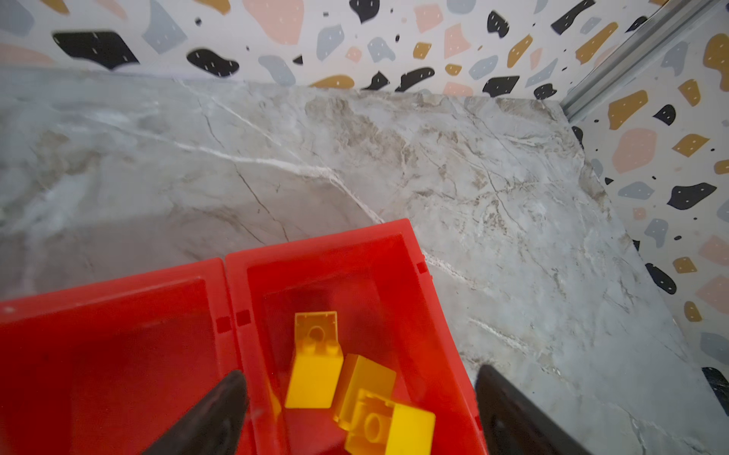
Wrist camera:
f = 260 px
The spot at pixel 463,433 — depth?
16 centimeters

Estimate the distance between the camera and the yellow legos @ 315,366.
17 centimeters

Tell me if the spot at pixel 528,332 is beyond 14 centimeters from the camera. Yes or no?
Yes

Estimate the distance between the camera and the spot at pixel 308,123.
29 centimeters

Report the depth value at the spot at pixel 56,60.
25 centimeters

